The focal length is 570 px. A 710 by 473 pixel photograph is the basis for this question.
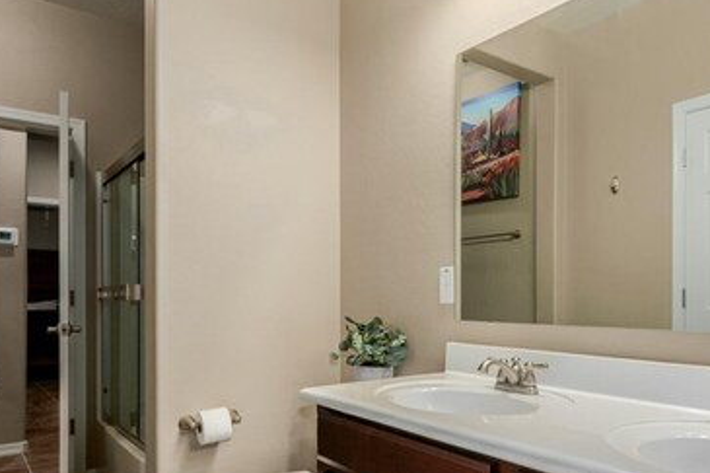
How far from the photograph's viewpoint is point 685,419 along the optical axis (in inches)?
42.6

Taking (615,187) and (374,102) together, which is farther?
(374,102)

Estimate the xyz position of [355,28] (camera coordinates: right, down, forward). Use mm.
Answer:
(25, -927, 2703)

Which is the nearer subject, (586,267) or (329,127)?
(586,267)

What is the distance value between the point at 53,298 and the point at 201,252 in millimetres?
3838

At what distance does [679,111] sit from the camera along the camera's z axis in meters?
1.34

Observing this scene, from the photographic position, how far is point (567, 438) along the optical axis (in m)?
0.96

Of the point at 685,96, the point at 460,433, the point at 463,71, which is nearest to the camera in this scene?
the point at 460,433

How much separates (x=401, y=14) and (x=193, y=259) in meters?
1.28

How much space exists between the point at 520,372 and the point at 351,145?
1441 millimetres

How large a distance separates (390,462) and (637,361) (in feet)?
2.20

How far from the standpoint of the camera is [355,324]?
2406 mm

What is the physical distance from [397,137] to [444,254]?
566 millimetres

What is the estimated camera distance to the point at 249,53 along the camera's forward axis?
2569mm

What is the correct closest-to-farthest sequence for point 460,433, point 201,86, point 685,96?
1. point 460,433
2. point 685,96
3. point 201,86

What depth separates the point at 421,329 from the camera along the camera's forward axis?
218 cm

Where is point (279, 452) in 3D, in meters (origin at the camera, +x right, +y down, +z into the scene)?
(-0.32, 0.94, 2.47)

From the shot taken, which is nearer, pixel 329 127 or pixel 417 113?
pixel 417 113

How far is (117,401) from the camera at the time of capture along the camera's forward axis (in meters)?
3.26

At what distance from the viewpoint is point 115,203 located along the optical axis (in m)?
3.47

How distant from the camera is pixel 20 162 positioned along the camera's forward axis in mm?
4662

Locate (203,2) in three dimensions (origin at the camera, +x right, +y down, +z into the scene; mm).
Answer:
(-565, -903, 2476)

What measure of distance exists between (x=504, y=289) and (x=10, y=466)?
12.0ft
